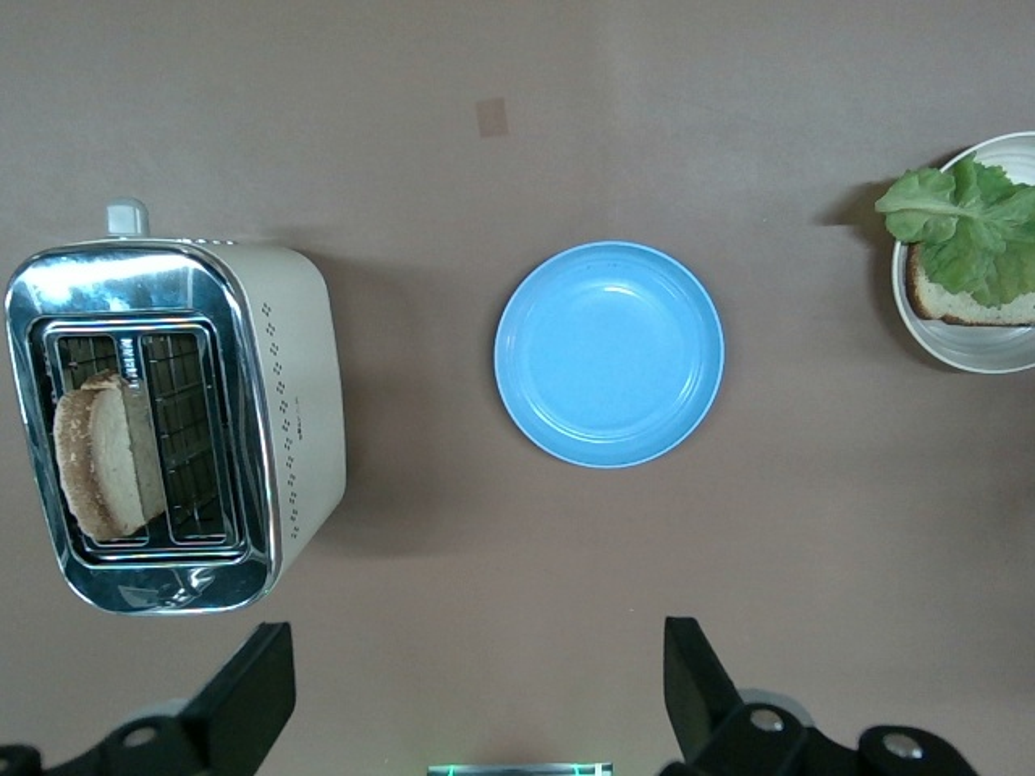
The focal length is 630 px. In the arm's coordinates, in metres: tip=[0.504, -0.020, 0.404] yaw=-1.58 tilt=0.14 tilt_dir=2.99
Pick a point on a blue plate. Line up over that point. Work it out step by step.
Blue plate: at (608, 338)
Going straight down, the gripper lands at: (520, 361)
Gap right in the picture: about 0.079 m
Gap up in the picture: about 0.019 m
Picture right, in the arm's axes = (cos(yaw), sin(yaw)) = (cos(-1.58), sin(-1.58)) = (-0.009, -1.000)
Picture up, in the arm's axes = (-sin(yaw), cos(yaw)) = (1.000, -0.009)
Move = gap right * picture right + gap up * picture up = 0.079 * (-0.009, -1.000) + 0.019 * (1.000, -0.009) = (0.018, -0.079) m
Goal = tip + move = (0.504, -0.020) + (0.018, -0.079) = (0.522, -0.099) m
Distance to move = sqrt(0.018^2 + (-0.079)^2) = 0.081 m
Lined up to begin with (within 0.02 m)? 0.081 >= 0.02, so no
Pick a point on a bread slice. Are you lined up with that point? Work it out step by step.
Bread slice: at (105, 448)
Going straight down, the gripper lands at: (520, 361)
Gap right in the picture: about -0.242 m
Gap up in the picture: about -0.012 m
Picture right, in the arm's axes = (cos(yaw), sin(yaw)) = (cos(-1.58), sin(-1.58)) = (-0.009, -1.000)
Picture up, in the arm's axes = (-sin(yaw), cos(yaw)) = (1.000, -0.009)
Move = gap right * picture right + gap up * picture up = -0.242 * (-0.009, -1.000) + (-0.012) * (1.000, -0.009) = (-0.010, 0.242) m
Goal = tip + move = (0.504, -0.020) + (-0.010, 0.242) = (0.494, 0.222) m
Distance to move = sqrt((-0.010)^2 + 0.242^2) = 0.242 m
Lined up (within 0.02 m)? 0.242 >= 0.02, so no
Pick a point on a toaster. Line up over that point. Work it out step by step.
Toaster: at (211, 330)
Going straight down, the gripper lands at: (520, 361)
Gap right in the picture: about -0.184 m
Gap up in the picture: about 0.053 m
Picture right, in the arm's axes = (cos(yaw), sin(yaw)) = (cos(-1.58), sin(-1.58)) = (-0.009, -1.000)
Picture up, in the arm's axes = (-sin(yaw), cos(yaw)) = (1.000, -0.009)
Move = gap right * picture right + gap up * picture up = -0.184 * (-0.009, -1.000) + 0.053 * (1.000, -0.009) = (0.055, 0.184) m
Goal = tip + move = (0.504, -0.020) + (0.055, 0.184) = (0.559, 0.164) m
Distance to move = sqrt(0.055^2 + 0.184^2) = 0.192 m
Lined up to begin with (within 0.02 m)? 0.192 >= 0.02, so no
